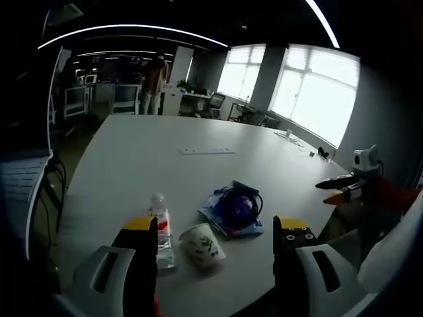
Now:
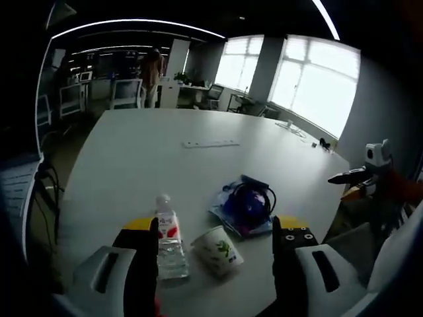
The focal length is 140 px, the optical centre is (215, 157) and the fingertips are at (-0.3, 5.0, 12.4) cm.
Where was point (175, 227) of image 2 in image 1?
[165, 221]
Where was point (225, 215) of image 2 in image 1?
[214, 216]
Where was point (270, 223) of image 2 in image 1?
[257, 225]
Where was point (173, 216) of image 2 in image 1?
[165, 213]
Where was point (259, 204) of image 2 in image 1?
[247, 208]
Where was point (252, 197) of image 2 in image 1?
[241, 201]
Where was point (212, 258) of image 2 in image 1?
[196, 251]
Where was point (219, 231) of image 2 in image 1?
[204, 228]
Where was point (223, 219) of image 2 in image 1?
[211, 219]
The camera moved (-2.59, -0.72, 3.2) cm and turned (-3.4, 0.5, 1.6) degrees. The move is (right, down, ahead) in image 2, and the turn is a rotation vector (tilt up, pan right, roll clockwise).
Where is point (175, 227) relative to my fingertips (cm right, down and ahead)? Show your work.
Same point in image 1: (165, 221)
Lens distortion: noticeable, but triangulation still works here
With the camera's turn undone = (165, 221) rotated by (3.4, -0.5, -1.6) degrees = (167, 213)
Shift in y = 213 - 227 = -14 px
Pixels from centre = 213 - 157 = 56 px
Depth = (focal length * move down - pixels from centre * move ahead) / shift = (140 * (-0.72) - 56 * 3.2) / (-14) = (-100.8 - 179.2) / (-14) = -280 / (-14) = 20.0 cm
Right of the camera: about -6.6 cm
Down from the camera: about 11.3 cm
Offset = (right, down, depth) - fingertips = (-6.6, 11.3, 20.0) - (-0.3, 5.0, 12.4) = (-6.3, 6.3, 7.6) cm
Between the fingers? no
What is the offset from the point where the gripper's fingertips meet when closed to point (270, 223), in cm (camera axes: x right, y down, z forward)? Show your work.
Same point in image 1: (257, 225)
Lens distortion: too large to triangulate
Depth: about 29.1 cm
Right of the camera: about 13.3 cm
Down from the camera: about 16.0 cm
Offset = (right, down, depth) - fingertips = (13.3, 16.0, 29.1) - (-0.3, 5.0, 12.4) = (13.6, 11.0, 16.7) cm
Between the fingers? no
